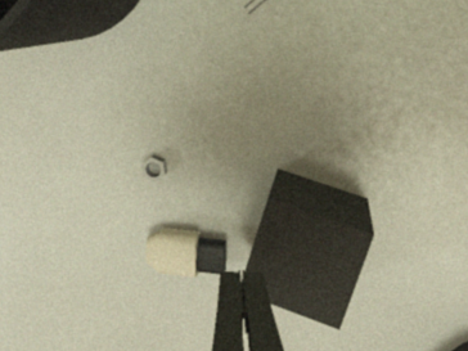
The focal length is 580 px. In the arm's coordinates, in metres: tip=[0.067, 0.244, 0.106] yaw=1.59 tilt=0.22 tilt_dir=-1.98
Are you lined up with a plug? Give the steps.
Plug: at (185, 252)
Going straight down, the gripper lands at: (265, 206)
Error right in the picture: about -0.032 m
Error up in the picture: about -0.018 m
Picture right, in the arm's axes = (cos(yaw), sin(yaw)) = (cos(1.59), sin(1.59)) = (-0.019, 1.000)
Picture up, in the arm's axes = (-sin(yaw), cos(yaw)) = (-1.000, -0.019)
Move = error right * picture right + error up * picture up = -0.032 * (-0.019, 1.000) + (-0.018) * (-1.000, -0.019) = (0.019, -0.032) m
Goal = tip + move = (0.067, 0.244) + (0.019, -0.032) = (0.086, 0.212) m
Length of the move = sqrt(0.019^2 + (-0.032)^2) = 0.037 m
Lined up (within 0.02 m)? 0.037 >= 0.02, so no
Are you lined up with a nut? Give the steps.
Nut: at (149, 172)
Going straight down, the gripper lands at: (265, 206)
Error right in the picture: about -0.051 m
Error up in the picture: about 0.012 m
Picture right, in the arm's axes = (cos(yaw), sin(yaw)) = (cos(1.59), sin(1.59)) = (-0.019, 1.000)
Picture up, in the arm's axes = (-sin(yaw), cos(yaw)) = (-1.000, -0.019)
Move = error right * picture right + error up * picture up = -0.051 * (-0.019, 1.000) + 0.012 * (-1.000, -0.019) = (-0.011, -0.051) m
Goal = tip + move = (0.067, 0.244) + (-0.011, -0.051) = (0.056, 0.193) m
Length of the move = sqrt((-0.011)^2 + (-0.051)^2) = 0.052 m
Lined up (within 0.02 m)? 0.052 >= 0.02, so no
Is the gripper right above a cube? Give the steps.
Cube: at (311, 247)
Going straight down, the gripper lands at: (265, 206)
Error right in the picture: about 0.020 m
Error up in the picture: about 0.001 m
Picture right, in the arm's axes = (cos(yaw), sin(yaw)) = (cos(1.59), sin(1.59)) = (-0.019, 1.000)
Picture up, in the arm's axes = (-sin(yaw), cos(yaw)) = (-1.000, -0.019)
Move = error right * picture right + error up * picture up = 0.020 * (-0.019, 1.000) + 0.001 * (-1.000, -0.019) = (-0.001, 0.020) m
Goal = tip + move = (0.067, 0.244) + (-0.001, 0.020) = (0.066, 0.264) m
Length of the move = sqrt((-0.001)^2 + 0.020^2) = 0.02002 m
Lined up (within 0.02 m)? 0.02002 >= 0.02, so no
